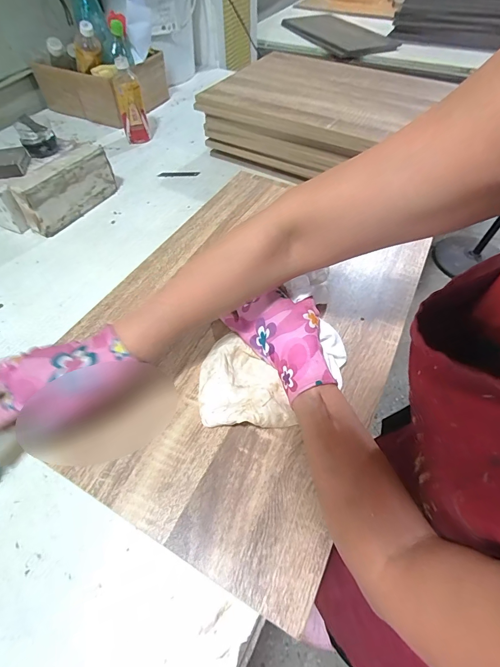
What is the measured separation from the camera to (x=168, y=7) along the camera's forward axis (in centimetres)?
104.0

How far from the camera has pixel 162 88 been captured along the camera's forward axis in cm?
107.6

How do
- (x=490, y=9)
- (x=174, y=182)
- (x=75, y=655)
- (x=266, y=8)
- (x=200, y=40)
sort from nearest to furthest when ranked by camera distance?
(x=75, y=655) → (x=174, y=182) → (x=200, y=40) → (x=490, y=9) → (x=266, y=8)

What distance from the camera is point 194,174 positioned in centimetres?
84.8

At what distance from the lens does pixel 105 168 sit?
73.9 cm

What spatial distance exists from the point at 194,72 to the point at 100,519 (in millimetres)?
1468

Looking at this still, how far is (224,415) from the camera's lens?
1.128ft

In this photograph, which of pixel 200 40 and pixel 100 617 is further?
pixel 200 40

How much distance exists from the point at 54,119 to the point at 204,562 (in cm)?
129.1

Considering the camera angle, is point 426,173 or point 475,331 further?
point 475,331

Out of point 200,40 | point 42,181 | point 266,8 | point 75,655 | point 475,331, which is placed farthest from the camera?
point 266,8

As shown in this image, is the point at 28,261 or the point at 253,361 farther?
the point at 28,261

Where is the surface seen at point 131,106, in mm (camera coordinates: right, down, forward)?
(-308, -586, 869)

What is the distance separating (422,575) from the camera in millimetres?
209

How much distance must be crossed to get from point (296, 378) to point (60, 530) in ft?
1.063

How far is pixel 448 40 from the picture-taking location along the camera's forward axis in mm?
1625

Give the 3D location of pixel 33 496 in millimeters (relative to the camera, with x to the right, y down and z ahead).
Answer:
(-264, 197, 404)

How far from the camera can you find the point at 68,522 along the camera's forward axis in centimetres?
39.0

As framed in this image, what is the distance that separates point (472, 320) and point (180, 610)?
0.385 m

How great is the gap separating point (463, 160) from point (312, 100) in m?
0.677

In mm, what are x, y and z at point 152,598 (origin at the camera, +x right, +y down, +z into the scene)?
(-103, 277, 354)

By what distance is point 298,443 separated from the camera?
1.166 feet

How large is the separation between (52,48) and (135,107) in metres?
0.331
